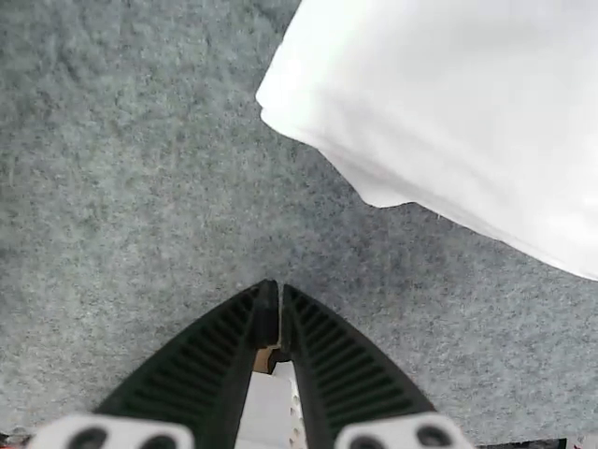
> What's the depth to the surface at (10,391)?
About 268 millimetres.
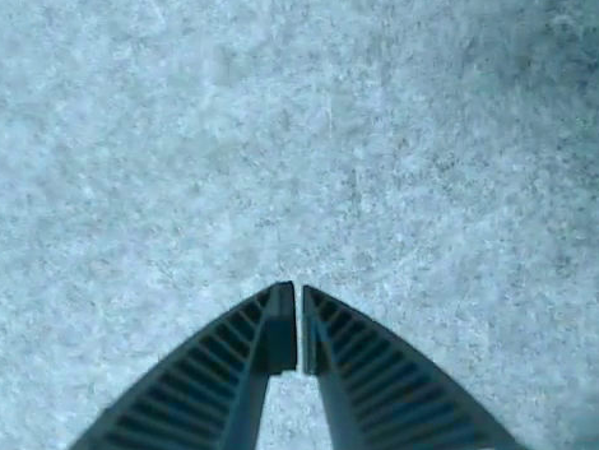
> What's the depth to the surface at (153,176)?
About 292 millimetres.
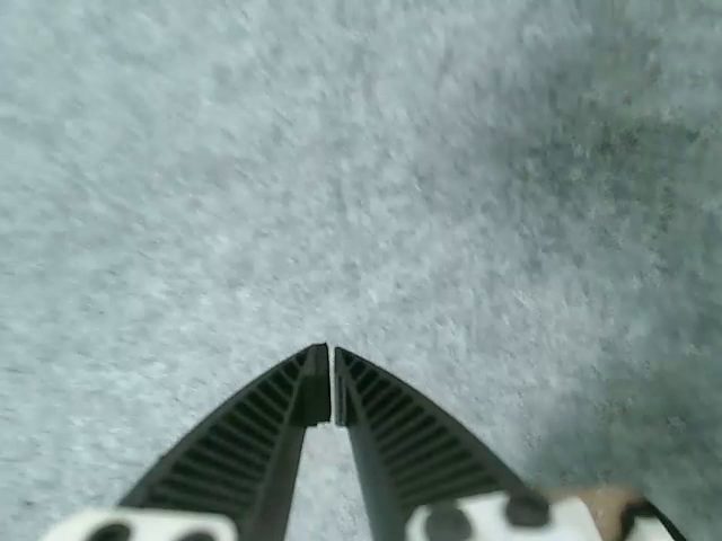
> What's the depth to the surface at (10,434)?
About 308 millimetres.
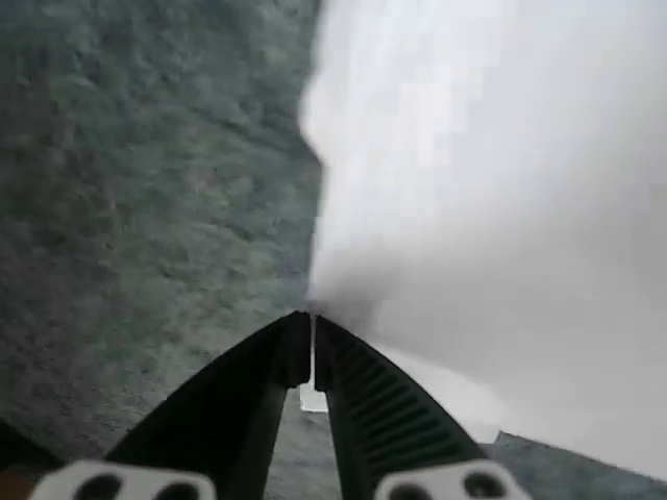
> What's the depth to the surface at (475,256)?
About 131 millimetres.
